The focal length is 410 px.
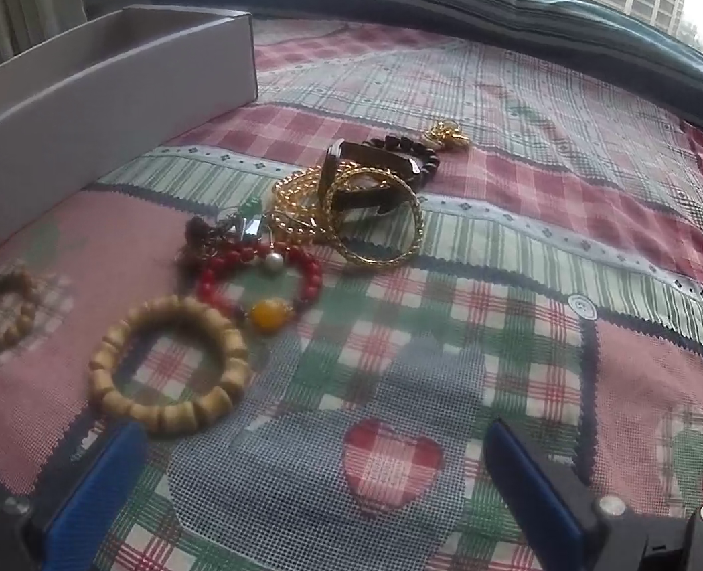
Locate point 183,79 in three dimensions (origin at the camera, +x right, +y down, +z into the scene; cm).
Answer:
(-15.2, -19.3, 32.4)

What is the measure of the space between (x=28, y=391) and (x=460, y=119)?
1.418 ft

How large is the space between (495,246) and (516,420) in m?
0.122

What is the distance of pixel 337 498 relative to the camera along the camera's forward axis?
0.531ft

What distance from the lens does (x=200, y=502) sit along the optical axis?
15.2 cm

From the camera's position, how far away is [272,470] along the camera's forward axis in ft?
0.546

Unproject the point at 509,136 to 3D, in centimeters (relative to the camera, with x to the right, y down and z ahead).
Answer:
(16.2, -15.1, 37.8)

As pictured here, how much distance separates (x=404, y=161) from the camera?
0.282m

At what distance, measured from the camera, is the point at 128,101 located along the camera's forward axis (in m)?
0.294

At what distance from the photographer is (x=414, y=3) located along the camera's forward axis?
1.802 ft

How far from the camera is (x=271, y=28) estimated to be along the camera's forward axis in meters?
0.583

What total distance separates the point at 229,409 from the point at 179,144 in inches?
10.44

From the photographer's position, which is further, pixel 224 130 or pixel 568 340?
pixel 224 130

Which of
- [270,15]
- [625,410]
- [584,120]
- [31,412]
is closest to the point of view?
[31,412]

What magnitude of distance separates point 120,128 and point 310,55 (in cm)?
30.7

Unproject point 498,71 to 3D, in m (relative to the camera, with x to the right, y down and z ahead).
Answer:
(0.212, -0.298, 0.497)

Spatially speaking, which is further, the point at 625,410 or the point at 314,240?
the point at 314,240

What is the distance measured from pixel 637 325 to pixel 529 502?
21.3 centimetres

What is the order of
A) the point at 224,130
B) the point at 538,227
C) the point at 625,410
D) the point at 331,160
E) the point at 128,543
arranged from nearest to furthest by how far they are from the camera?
the point at 128,543 < the point at 625,410 < the point at 331,160 < the point at 538,227 < the point at 224,130

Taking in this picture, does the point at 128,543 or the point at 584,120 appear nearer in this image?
the point at 128,543

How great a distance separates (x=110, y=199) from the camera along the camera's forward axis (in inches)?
11.37

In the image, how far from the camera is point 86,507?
6.7 centimetres

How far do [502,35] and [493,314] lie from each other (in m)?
0.539
